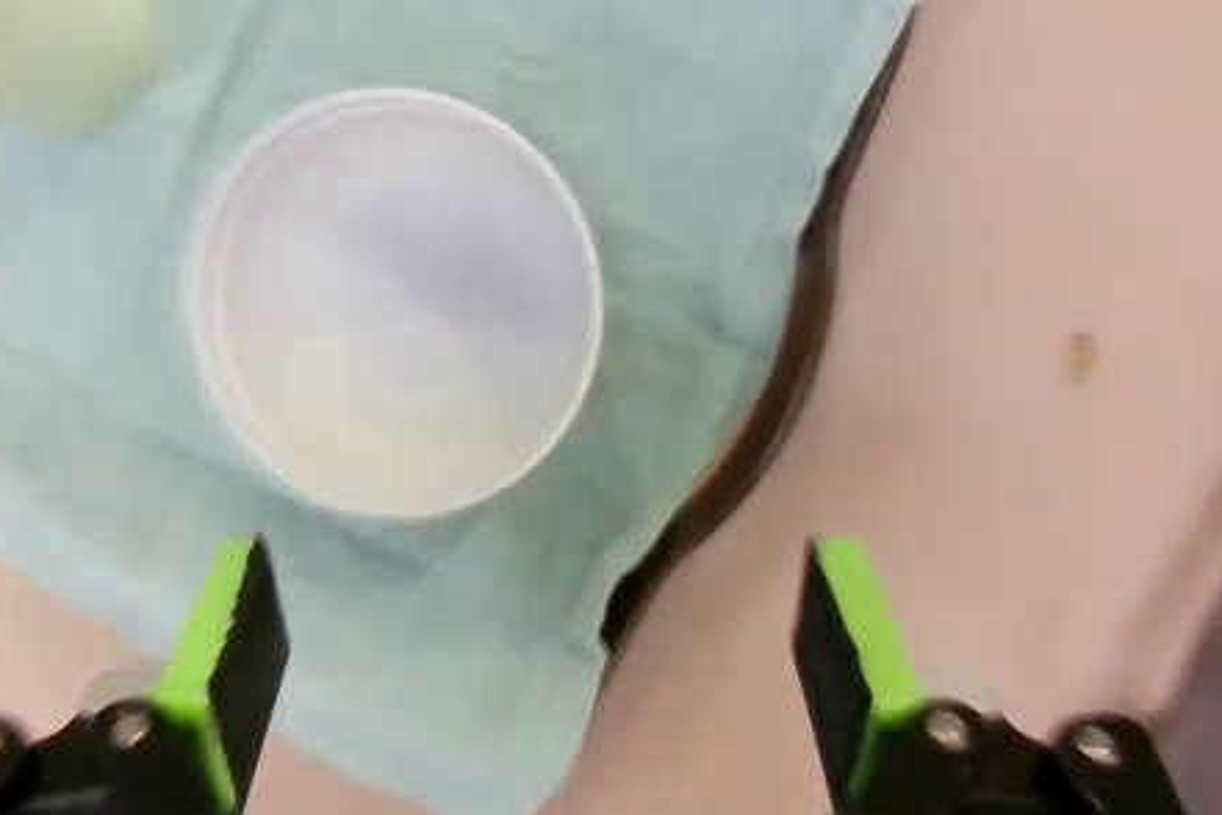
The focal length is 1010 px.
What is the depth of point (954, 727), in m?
0.094
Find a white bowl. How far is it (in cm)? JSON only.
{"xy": [394, 281], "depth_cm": 30.6}
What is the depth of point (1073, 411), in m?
0.280
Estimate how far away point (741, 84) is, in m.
0.286
